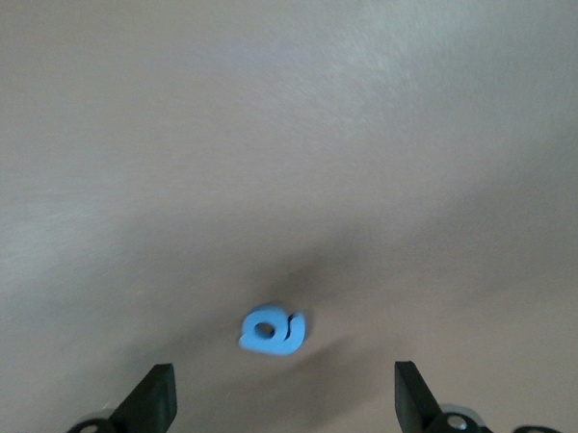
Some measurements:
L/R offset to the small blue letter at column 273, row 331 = Left by 0.4 inches
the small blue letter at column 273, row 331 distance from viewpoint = 8.1 inches
